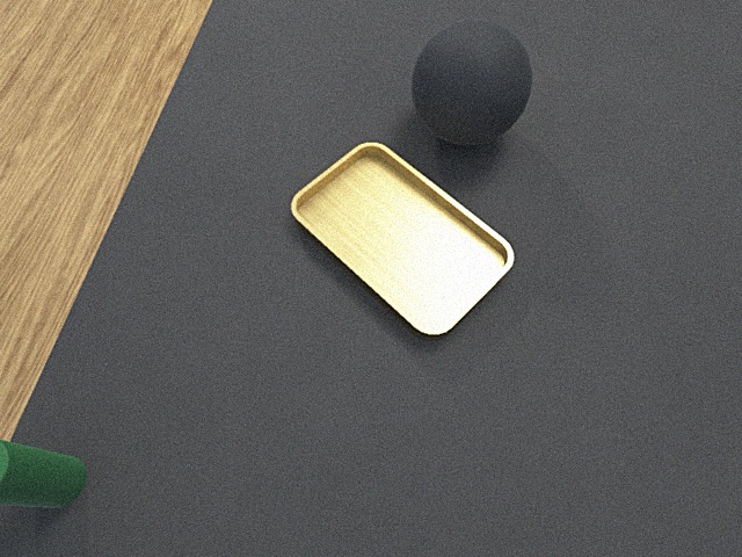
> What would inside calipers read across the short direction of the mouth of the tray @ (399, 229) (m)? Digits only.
0.06
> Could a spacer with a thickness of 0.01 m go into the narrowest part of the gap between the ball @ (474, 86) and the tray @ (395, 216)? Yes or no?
Yes.
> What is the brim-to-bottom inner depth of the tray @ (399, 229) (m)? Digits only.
0.01
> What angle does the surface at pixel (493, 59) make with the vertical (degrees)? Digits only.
64
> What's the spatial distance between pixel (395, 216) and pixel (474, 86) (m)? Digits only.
0.08
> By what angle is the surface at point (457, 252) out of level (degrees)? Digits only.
0
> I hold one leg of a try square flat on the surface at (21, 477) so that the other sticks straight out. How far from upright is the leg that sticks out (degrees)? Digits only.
90
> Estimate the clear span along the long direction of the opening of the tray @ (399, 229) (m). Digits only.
0.11
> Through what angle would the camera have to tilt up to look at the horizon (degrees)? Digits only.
64
